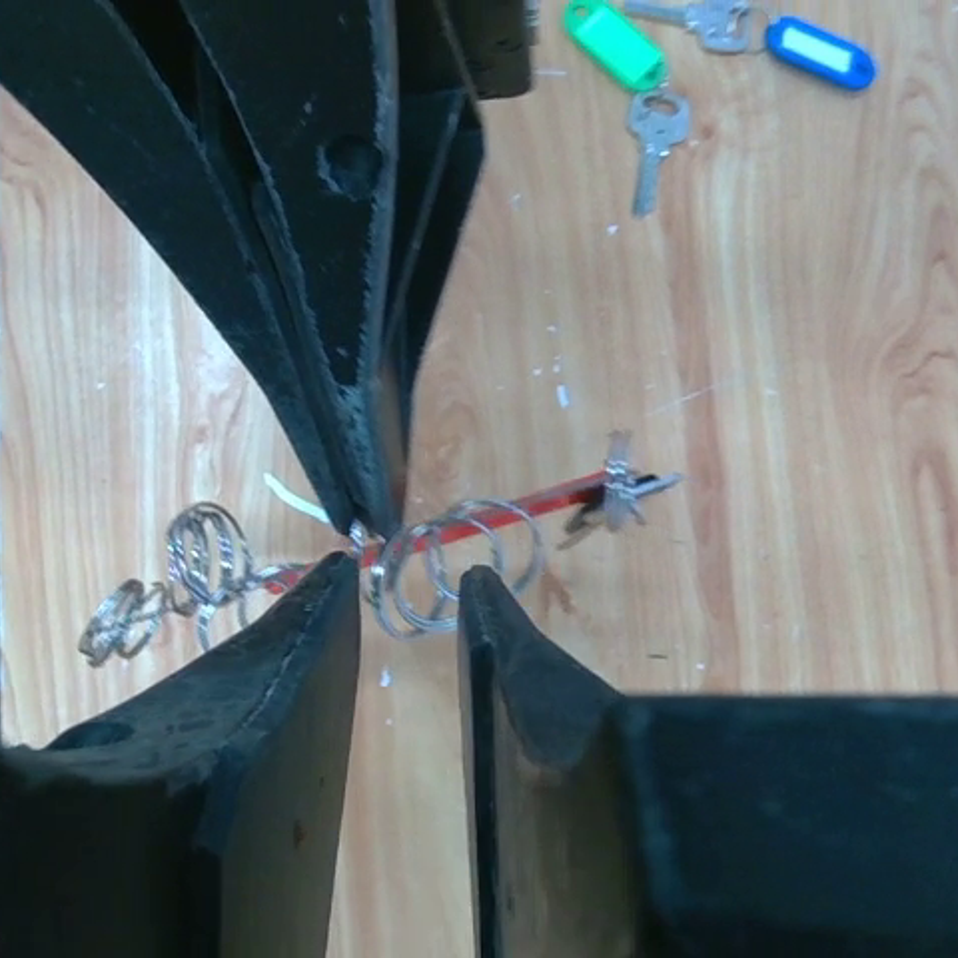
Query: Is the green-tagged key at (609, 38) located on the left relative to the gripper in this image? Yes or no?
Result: No
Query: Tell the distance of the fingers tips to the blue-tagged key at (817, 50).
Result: It's 31.6 cm.
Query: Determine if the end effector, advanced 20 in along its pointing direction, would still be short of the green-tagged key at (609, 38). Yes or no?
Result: No
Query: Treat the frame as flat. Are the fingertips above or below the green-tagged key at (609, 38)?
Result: The fingertips appear below the green-tagged key at (609, 38) in the frame.
